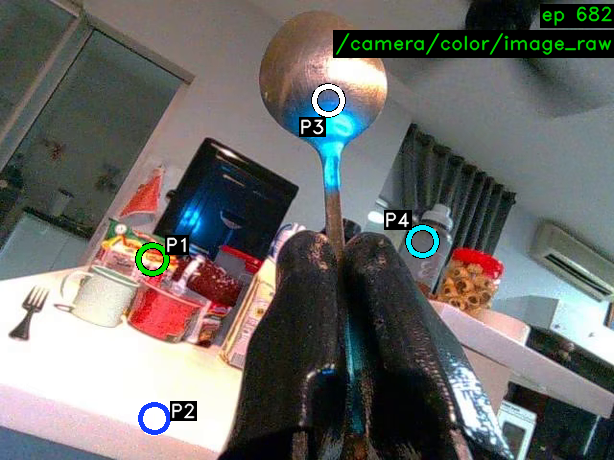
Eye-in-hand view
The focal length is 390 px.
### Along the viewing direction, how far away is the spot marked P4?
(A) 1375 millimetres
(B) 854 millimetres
(B)

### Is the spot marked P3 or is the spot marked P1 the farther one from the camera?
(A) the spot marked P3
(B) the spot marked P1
(B)

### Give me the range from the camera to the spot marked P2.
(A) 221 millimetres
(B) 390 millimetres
(B)

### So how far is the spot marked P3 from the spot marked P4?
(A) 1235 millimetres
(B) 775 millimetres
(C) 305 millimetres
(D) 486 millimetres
(B)

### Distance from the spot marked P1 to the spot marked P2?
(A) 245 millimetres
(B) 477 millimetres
(B)

